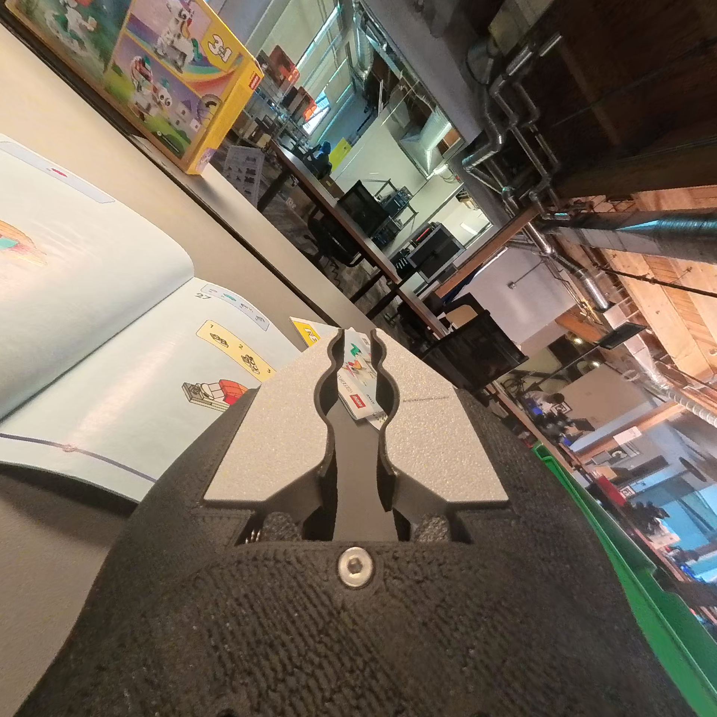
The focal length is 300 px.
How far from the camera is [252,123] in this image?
4815 mm

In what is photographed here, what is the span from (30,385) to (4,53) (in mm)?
338

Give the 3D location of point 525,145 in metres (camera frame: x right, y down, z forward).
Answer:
(2.166, -2.767, 3.907)

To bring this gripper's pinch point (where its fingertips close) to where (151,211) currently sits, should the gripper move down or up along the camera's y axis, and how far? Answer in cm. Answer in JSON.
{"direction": "up", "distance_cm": 10.9}

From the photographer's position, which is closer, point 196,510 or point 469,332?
point 196,510

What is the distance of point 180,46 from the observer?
12.07 inches

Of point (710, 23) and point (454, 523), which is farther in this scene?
point (710, 23)

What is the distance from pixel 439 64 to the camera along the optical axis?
3.848 metres

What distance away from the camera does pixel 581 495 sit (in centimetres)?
32.9

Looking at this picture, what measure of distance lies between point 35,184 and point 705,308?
19.518 ft

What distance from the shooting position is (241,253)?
0.331 meters

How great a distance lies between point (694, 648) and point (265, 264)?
57.4 centimetres

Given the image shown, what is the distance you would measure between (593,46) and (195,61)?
4.333 meters

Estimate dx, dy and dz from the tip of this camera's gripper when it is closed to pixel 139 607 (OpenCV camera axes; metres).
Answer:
(-0.035, 0.054, -0.105)

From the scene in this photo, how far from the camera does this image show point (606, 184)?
130.26 inches

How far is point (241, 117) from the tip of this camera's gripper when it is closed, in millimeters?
6145

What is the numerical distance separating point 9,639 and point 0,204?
0.560 feet

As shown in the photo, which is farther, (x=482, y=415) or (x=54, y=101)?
(x=54, y=101)

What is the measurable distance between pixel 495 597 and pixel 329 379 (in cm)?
7.0

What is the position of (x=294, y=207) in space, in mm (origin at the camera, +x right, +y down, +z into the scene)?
(-1024, -2401, 4781)

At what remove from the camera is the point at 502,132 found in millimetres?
3914

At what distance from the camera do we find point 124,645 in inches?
1.66

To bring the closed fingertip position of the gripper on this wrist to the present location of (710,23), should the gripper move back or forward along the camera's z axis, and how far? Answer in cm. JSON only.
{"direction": "forward", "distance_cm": 176.0}

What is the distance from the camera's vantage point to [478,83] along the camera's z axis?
376.9 centimetres

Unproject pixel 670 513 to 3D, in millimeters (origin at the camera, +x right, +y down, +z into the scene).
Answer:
(4807, 2385, 4634)

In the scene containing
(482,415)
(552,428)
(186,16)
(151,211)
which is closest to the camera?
(482,415)

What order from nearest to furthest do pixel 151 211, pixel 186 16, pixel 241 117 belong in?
pixel 151 211
pixel 186 16
pixel 241 117
